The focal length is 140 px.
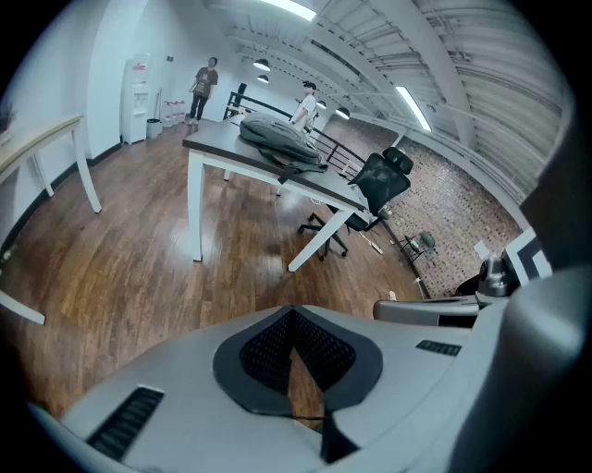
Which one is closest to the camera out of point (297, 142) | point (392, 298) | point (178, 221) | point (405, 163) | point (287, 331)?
point (287, 331)

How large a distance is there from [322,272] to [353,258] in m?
0.631

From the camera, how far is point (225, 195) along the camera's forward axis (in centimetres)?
131.6

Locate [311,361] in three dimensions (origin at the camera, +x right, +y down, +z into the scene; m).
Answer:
(0.012, 0.092, 0.078)

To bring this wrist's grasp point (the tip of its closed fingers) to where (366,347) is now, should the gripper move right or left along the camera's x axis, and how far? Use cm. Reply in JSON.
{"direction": "right", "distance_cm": 2.4}

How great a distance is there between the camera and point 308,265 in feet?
4.055

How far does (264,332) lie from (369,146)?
5437mm

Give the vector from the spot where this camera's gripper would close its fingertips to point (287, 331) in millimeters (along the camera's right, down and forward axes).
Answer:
(-13, 20, -19)

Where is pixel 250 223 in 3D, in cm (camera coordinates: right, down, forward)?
(-40.0, -8.9, 123.9)

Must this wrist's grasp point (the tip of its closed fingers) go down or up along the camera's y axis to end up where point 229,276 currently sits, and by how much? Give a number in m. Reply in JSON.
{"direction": "down", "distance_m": 0.235}

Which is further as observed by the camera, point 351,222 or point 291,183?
point 351,222

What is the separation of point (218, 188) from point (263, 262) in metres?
0.938

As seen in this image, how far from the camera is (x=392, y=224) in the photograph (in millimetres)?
3135

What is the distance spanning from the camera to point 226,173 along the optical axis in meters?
1.437

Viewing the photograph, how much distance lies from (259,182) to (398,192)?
5.414ft

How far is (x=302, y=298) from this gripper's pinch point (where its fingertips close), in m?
0.987

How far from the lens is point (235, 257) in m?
0.954

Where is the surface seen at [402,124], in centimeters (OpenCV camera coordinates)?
(332.6, -333.1, 294.8)

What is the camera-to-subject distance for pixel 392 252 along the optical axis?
8.145 ft

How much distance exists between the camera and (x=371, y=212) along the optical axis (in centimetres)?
134.0

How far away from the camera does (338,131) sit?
15.944ft

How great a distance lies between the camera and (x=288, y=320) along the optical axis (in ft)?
0.310

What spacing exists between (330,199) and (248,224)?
0.856 meters

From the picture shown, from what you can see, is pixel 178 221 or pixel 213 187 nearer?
pixel 178 221

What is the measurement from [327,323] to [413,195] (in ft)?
13.580

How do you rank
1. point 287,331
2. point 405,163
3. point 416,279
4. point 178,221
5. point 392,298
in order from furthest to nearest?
point 416,279
point 392,298
point 405,163
point 178,221
point 287,331

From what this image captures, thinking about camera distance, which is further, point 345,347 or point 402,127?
point 402,127
